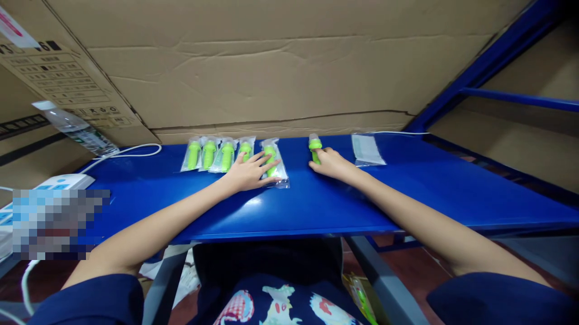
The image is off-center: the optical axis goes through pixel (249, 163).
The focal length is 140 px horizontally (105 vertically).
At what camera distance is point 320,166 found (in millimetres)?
321

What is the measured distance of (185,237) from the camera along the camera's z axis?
0.852ft

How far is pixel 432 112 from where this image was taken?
43.8cm

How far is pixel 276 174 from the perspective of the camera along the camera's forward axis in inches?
13.70

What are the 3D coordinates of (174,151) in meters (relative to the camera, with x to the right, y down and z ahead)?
(-0.277, -0.060, 0.530)

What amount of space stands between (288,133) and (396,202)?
37.0cm

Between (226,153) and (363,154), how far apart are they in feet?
1.291

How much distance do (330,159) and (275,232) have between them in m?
0.223

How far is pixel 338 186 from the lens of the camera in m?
0.321

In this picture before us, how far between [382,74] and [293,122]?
0.843 feet

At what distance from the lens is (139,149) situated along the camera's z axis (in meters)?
0.504

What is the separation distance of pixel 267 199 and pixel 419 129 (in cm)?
61.8

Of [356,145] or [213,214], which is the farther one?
[356,145]

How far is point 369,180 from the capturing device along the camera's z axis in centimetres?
25.9

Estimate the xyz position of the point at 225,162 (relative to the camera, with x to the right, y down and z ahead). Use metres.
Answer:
(-0.065, -0.001, 0.392)

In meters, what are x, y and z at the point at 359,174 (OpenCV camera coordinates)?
(0.206, 0.028, 0.268)

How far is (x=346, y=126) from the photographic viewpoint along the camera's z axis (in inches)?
19.85

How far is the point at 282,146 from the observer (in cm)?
42.8

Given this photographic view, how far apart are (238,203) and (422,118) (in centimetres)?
67.0
